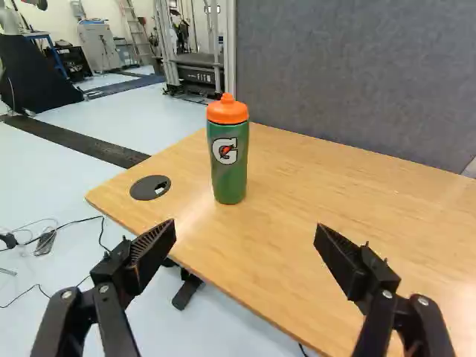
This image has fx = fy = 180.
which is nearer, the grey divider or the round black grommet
The round black grommet.
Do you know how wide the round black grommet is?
I'd put it at 0.094 m.
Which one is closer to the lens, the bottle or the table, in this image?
The bottle, by the look of it.
